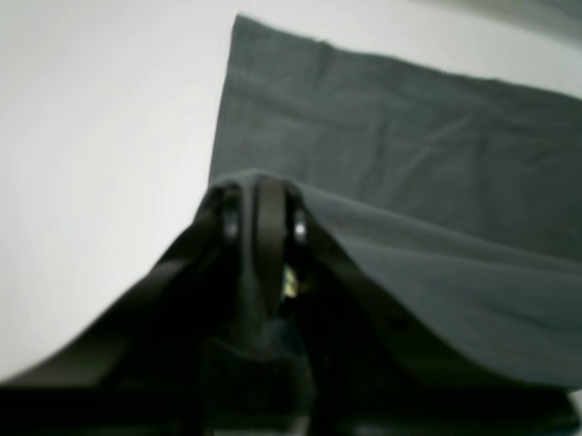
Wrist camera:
**Question:** Point to the fabric. If something is missing from the image, reply can't see it.
**Answer:** (x=410, y=133)

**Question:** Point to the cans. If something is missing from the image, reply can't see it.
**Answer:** can't see it

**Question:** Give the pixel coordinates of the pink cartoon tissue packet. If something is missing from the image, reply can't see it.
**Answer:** can't see it

**Question:** Which is the closer of the two, the point at (x=570, y=142) or the point at (x=37, y=122)?
**Answer:** the point at (x=37, y=122)

**Question:** distance from camera to the point at (x=408, y=237) in inches? Round it. Spell it out.
**Answer:** nine inches

